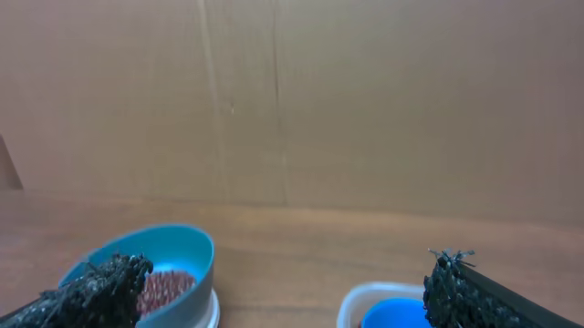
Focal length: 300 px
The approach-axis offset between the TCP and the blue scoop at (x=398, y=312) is 5 inches.
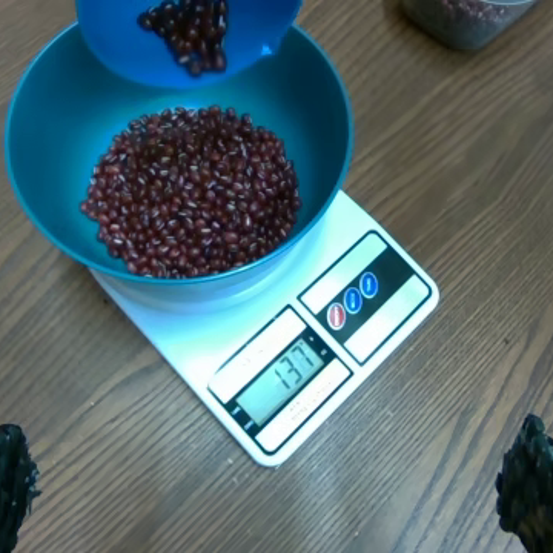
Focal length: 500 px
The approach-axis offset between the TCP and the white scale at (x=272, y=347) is 7 inches.
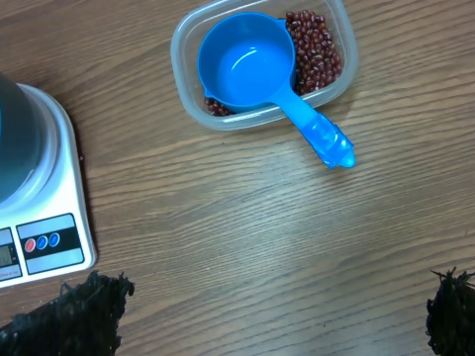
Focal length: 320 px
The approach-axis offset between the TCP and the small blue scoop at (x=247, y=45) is 11 inches.
